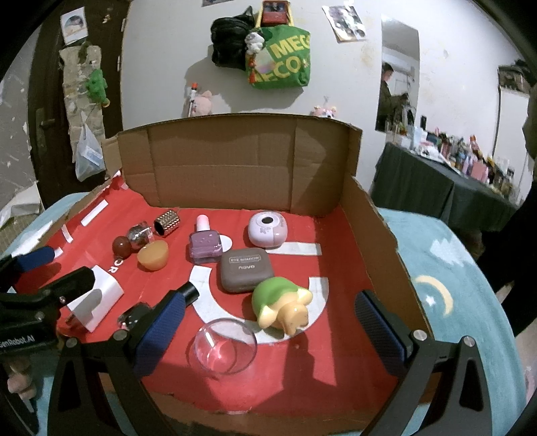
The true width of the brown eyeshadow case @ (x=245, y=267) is 0.05 metres.
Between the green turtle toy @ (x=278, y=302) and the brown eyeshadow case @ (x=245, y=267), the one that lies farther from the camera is the brown eyeshadow case.
